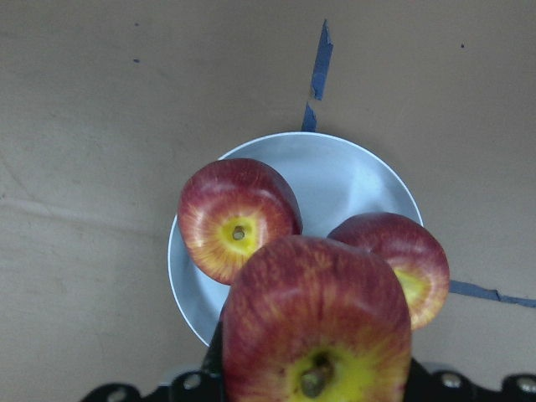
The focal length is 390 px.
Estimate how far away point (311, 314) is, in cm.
10.7
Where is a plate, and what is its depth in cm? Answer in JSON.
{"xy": [337, 179], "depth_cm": 27.8}
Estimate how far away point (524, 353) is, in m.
0.311
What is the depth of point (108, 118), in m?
0.273
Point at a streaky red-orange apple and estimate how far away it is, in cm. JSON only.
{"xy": [316, 324], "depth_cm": 10.7}
